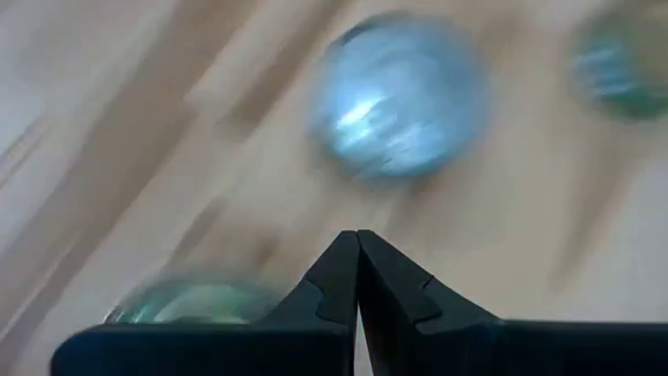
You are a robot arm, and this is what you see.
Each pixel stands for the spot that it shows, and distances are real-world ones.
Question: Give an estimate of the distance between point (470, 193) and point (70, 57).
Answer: around 24 centimeters

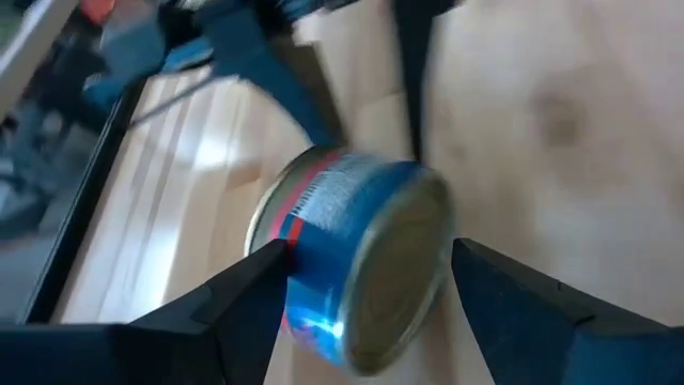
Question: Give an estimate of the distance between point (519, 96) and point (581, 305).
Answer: around 14 centimeters

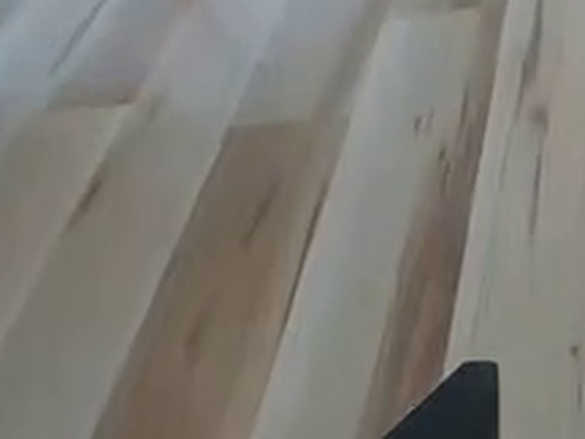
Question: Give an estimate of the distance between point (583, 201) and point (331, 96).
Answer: around 10 centimeters

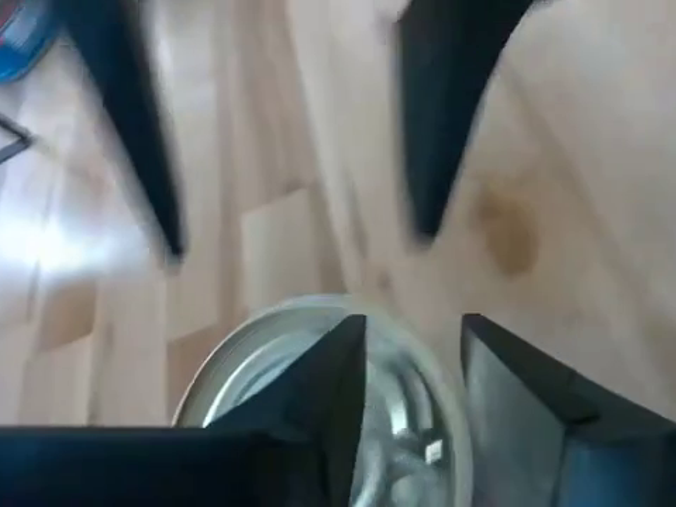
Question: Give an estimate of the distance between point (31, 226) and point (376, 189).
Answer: around 22 centimeters

